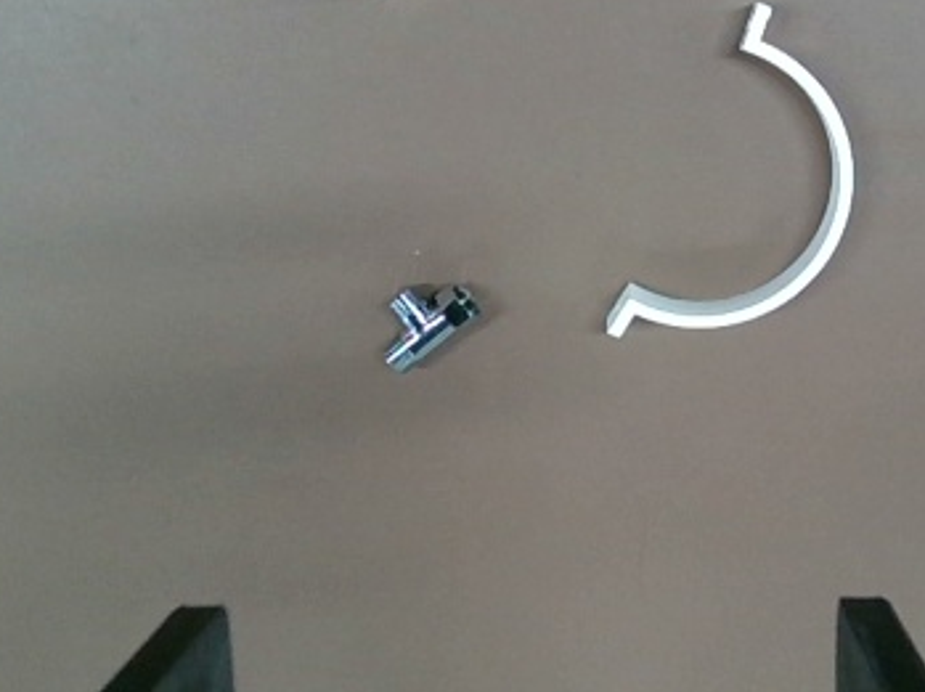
Give me the range from the camera to the white curved clip. Report lengths in centimetres. Just the number.
56.4

left/right distance from the fingertips to the white curved clip
Report lengths in centimetres. Just the number. Positive means right.
2.9

